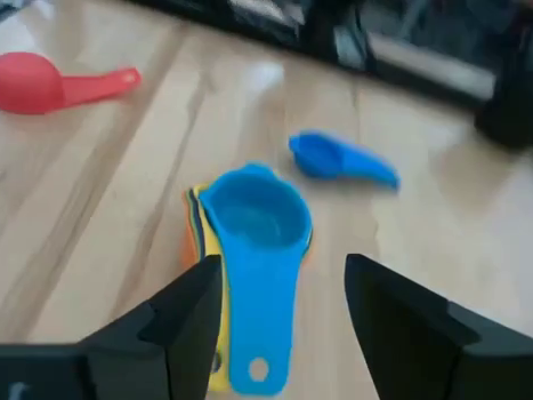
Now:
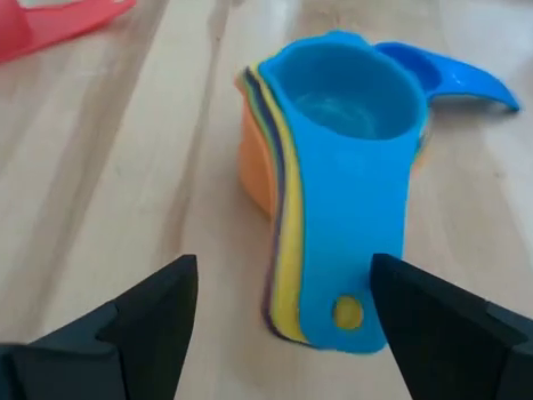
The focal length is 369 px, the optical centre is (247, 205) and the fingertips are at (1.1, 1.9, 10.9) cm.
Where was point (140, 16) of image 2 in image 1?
[141, 92]
